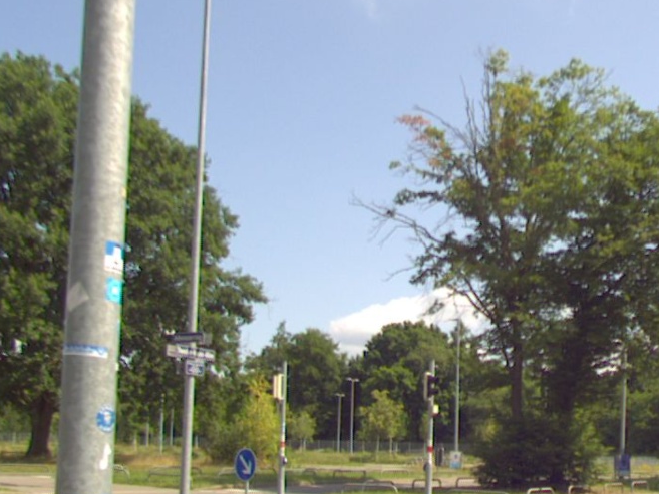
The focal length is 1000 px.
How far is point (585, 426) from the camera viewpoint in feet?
98.7

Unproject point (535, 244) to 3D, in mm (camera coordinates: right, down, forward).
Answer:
(6567, -90, 31544)

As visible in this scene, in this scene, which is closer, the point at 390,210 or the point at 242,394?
the point at 390,210

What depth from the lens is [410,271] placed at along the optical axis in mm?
32524

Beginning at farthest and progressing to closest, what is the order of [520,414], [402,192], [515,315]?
[402,192] > [520,414] > [515,315]

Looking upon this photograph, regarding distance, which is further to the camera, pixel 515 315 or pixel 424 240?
pixel 424 240

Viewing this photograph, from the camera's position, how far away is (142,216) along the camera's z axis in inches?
1915

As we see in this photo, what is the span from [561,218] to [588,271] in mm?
3520

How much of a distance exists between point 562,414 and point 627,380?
158 inches

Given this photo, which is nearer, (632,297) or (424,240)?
(632,297)

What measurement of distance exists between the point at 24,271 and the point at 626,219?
113 feet

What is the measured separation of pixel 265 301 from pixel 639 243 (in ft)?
89.2

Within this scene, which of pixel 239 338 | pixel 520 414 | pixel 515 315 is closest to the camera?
pixel 515 315

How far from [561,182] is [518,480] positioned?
9803 millimetres

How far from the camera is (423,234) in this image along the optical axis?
33.9 metres

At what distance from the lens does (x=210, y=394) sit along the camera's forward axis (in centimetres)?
5352

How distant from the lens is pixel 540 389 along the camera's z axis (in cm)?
3264

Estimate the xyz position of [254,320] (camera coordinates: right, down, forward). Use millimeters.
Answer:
(-4076, 4027, 57003)

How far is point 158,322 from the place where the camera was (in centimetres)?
5679

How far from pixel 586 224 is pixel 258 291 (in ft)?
79.9

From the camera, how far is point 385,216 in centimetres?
3704

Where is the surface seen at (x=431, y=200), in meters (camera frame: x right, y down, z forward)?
(3.74, -1.57, 36.02)

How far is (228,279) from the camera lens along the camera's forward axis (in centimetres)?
5573
